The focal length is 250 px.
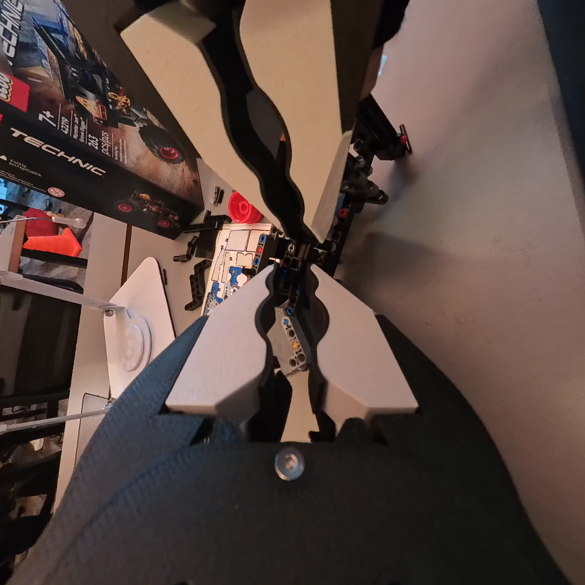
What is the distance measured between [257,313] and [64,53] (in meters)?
0.32

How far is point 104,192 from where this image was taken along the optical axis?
244 mm

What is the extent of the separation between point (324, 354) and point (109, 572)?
0.06 metres

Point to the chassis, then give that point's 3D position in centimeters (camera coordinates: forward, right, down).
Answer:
(292, 253), at (14.3, 0.0, -2.3)

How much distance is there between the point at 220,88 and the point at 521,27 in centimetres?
20.5

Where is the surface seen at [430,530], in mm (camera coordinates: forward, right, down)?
(41, 23, 40)

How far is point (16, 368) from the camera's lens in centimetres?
96.9

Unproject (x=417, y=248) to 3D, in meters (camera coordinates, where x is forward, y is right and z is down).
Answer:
(0.167, 0.085, -0.030)

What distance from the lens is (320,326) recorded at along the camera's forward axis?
0.324 feet

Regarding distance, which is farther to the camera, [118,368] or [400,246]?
[118,368]

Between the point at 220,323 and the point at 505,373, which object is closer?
the point at 220,323

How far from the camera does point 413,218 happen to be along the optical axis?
171 mm

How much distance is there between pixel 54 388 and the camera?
41.43 inches

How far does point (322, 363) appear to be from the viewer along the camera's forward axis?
7.5cm

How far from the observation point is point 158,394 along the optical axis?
0.07m

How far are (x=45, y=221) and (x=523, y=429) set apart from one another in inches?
164.16

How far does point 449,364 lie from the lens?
0.15m

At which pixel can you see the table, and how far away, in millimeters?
(475,253), 149 millimeters

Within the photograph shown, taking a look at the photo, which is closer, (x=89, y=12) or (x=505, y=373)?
(x=89, y=12)
